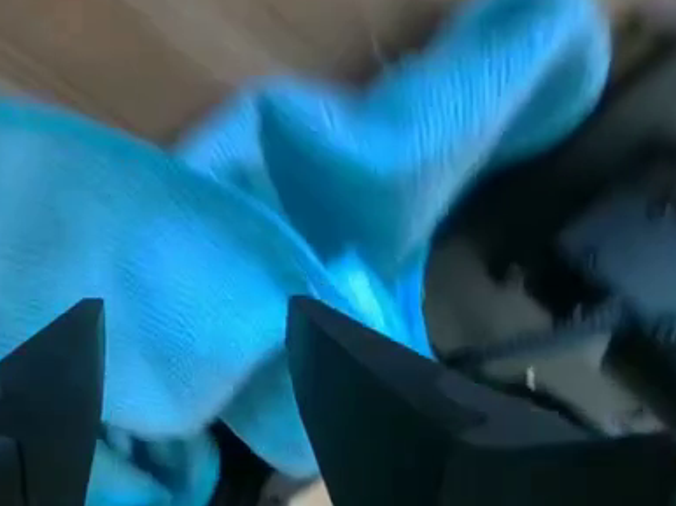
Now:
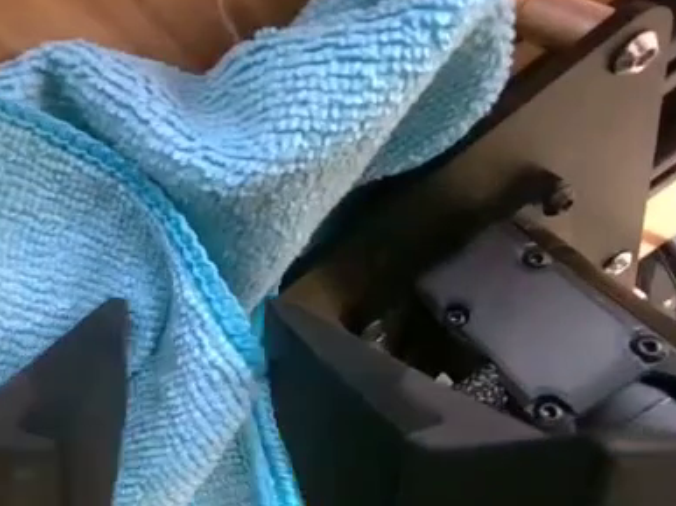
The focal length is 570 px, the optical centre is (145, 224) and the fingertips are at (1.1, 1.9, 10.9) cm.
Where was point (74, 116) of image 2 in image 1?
[278, 136]
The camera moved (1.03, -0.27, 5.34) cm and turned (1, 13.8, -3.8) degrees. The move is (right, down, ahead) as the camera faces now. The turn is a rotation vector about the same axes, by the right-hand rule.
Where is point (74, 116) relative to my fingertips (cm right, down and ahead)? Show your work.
Match in image 1: (278, 136)
Lens distortion: small
Without the rotation = (278, 136) rotated by (-1, -13.8, 3.8) degrees = (143, 153)
Disparity in x = 143 - 74 = 69 px
Pixels from centre = 143 - 145 = -2 px
Depth = (focal length × move right - pixels from centre × move ahead) / disparity = (570 × 1.03 - (-2) × 5.34) / 69 = (587.1 - (-10.68)) / 69 = 597.78 / 69 = 8.7 cm
Right of the camera = (x - centre x) × depth / focal length = (74 - 145) × 8.7 / 570 = -1.1 cm
Down from the camera = (y - centre y) × depth / focal length = (116 - 224) × 8.7 / 570 = -1.6 cm
From the fingertips = (right, down, depth) - fingertips = (-1.1, -1.6, 8.7) - (1.1, 1.9, 10.9) = (-2.2, -3.5, -2.2) cm
If I closed now, would that point be between the fingertips? no
